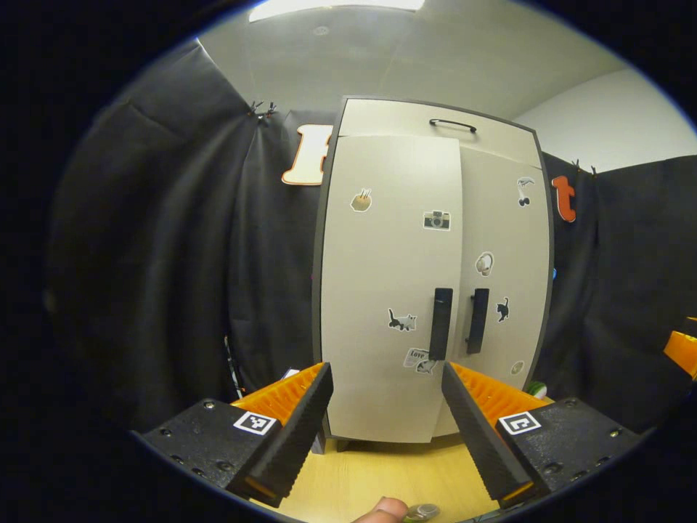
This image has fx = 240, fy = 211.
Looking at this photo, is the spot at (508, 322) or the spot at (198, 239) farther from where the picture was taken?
the spot at (198, 239)
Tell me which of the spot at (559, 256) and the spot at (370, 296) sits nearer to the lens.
the spot at (370, 296)
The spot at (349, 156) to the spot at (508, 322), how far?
roughly 18.5 inches
